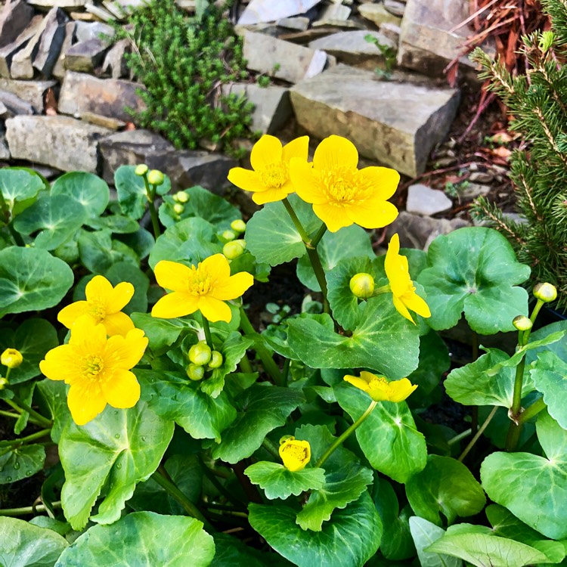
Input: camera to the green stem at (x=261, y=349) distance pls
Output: 345 mm.
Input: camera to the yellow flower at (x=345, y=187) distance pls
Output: 292 mm.
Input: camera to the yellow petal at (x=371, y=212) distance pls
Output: 295 mm.
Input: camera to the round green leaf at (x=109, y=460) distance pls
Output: 316 mm.
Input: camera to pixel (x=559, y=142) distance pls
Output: 366 mm.
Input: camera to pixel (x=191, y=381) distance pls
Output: 305 mm.
